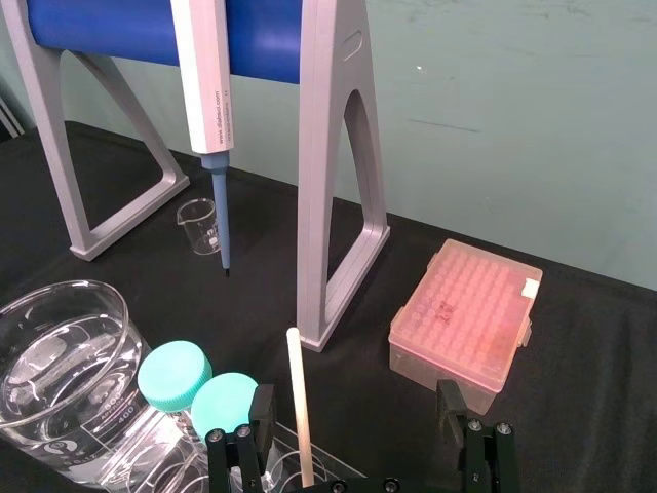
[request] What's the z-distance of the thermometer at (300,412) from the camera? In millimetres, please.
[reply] 173 mm
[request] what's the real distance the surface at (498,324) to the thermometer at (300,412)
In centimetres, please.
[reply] 18.3 cm
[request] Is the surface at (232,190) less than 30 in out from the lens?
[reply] yes
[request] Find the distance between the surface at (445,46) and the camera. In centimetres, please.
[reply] 58.5 cm
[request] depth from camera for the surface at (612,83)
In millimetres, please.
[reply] 517 mm
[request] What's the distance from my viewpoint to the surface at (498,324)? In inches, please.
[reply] 11.6 in
